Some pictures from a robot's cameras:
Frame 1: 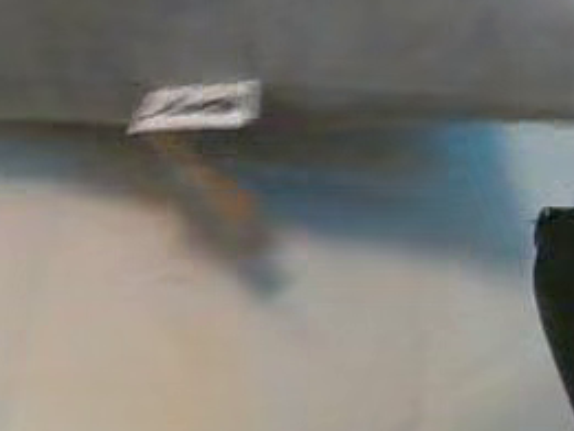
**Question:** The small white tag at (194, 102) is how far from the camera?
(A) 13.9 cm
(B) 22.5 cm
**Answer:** (B)

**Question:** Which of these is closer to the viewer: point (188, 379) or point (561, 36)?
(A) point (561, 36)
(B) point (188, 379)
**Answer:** (A)

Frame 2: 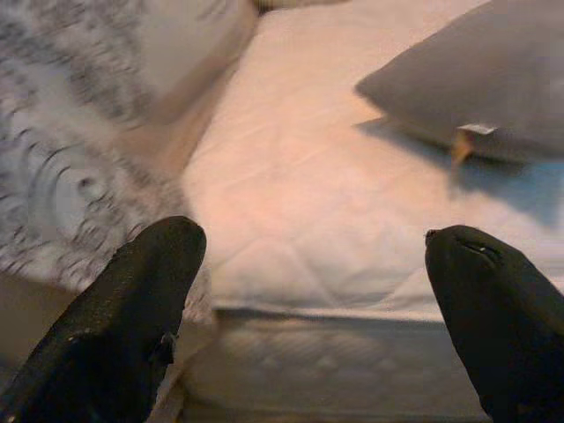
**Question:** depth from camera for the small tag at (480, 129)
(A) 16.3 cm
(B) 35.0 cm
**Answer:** (B)

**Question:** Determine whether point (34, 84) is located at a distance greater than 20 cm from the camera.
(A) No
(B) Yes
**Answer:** (B)

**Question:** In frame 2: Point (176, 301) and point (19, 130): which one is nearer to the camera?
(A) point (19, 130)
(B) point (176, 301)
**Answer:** (B)

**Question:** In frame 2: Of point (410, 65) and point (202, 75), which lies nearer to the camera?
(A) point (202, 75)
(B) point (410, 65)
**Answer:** (B)

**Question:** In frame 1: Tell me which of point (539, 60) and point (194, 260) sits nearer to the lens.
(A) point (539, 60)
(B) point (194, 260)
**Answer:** (A)

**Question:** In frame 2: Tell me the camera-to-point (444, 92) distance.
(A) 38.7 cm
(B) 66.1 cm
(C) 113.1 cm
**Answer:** (A)

